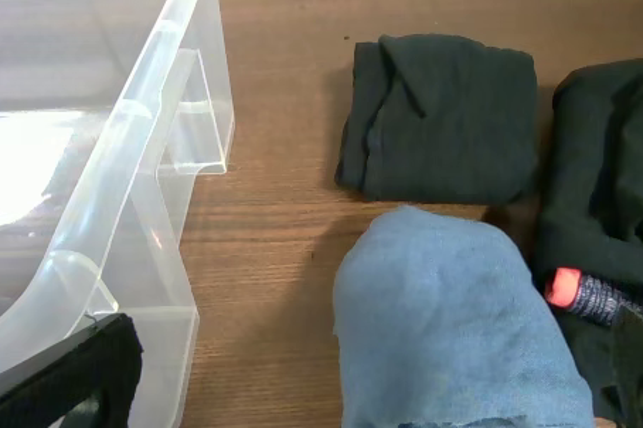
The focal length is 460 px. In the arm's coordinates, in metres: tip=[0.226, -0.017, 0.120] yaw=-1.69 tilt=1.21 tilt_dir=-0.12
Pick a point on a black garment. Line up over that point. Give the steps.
Black garment: pixel (438, 135)
Spot straight below the gripper: below the image
Gap right in the image ≈ 0.047 m
Gap up in the image ≈ 0.168 m
Image right, in the arm's axes = (cos(yaw), sin(yaw)) = (cos(-1.69), sin(-1.69)) = (-0.119, -0.993)
Image up, in the arm's axes = (-sin(yaw), cos(yaw)) = (0.993, -0.119)
Move = gap right × image right + gap up × image up = 0.047 × (-0.119, -0.993) + 0.168 × (0.993, -0.119) = (0.161, -0.067) m
Target = tip + move = (0.226, -0.017) + (0.161, -0.067) = (0.387, -0.084) m
Length of the move = √(0.161² + (-0.067)²) = 0.174 m
Already lined up (within 0.02 m)? 0.174 ≥ 0.02, so no
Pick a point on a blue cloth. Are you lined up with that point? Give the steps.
Blue cloth: pixel (456, 357)
Spot straight below the gripper: below the image
Gap right in the image ≈ 0.034 m
Gap up in the image ≈ 0.022 m
Image right, in the arm's axes = (cos(yaw), sin(yaw)) = (cos(-1.69), sin(-1.69)) = (-0.119, -0.993)
Image up, in the arm's axes = (-sin(yaw), cos(yaw)) = (0.993, -0.119)
Move = gap right × image right + gap up × image up = 0.034 × (-0.119, -0.993) + 0.022 × (0.993, -0.119) = (0.018, -0.036) m
Target = tip + move = (0.226, -0.017) + (0.018, -0.036) = (0.244, -0.053) m
Length of the move = √(0.018² + (-0.036)²) = 0.040 m
Lined up (within 0.02 m)? 0.040 ≥ 0.02, so no
